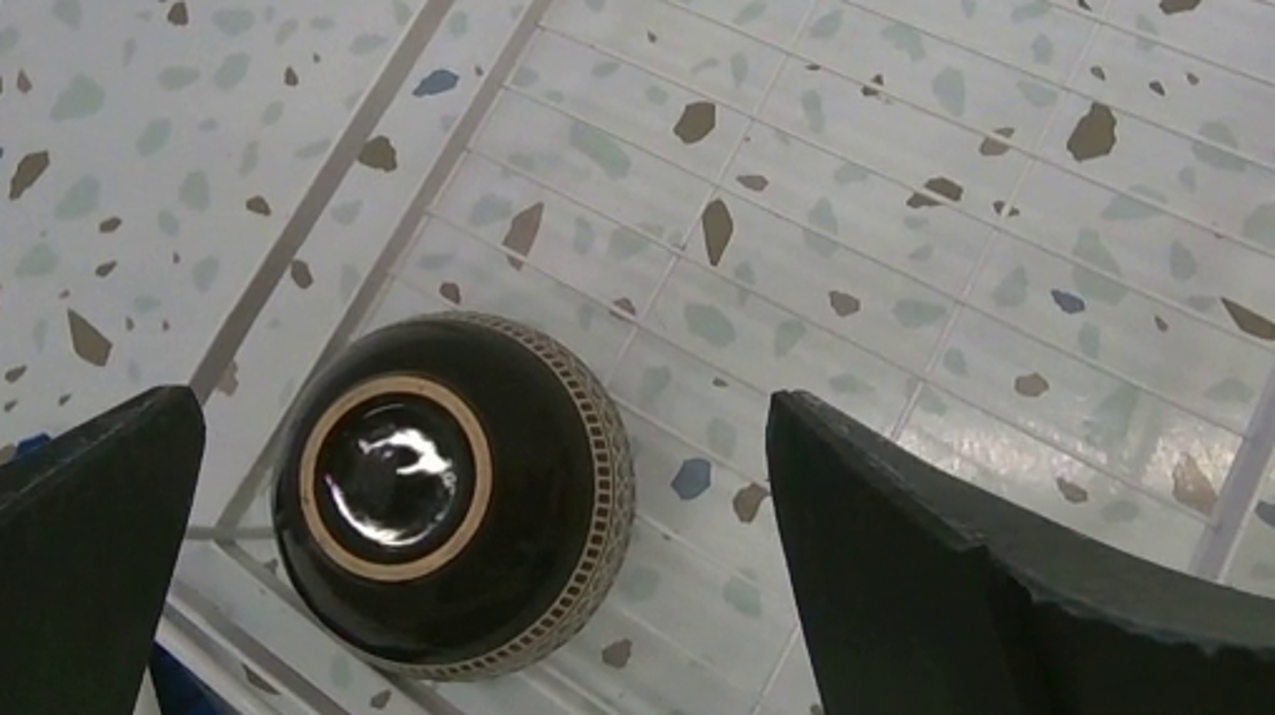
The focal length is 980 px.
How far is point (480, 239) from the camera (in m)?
0.385
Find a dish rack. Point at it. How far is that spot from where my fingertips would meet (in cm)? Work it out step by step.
Where the fingertips would meet: at (481, 415), depth ≈ 14.8 cm
Dish rack: at (902, 96), depth ≈ 36.3 cm
Ahead = object depth − fingertip depth = 36.3 − 14.8 = 21.5 cm
Right of the fingertips ≈ 14.5 cm
Down from the fingertips ≈ -8.3 cm
Distance = √(ahead² + right² + down²) = √(21.5² + 14.5² + (-8.3)²) = 27.2 cm
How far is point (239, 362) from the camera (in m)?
0.393
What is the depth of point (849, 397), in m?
0.337
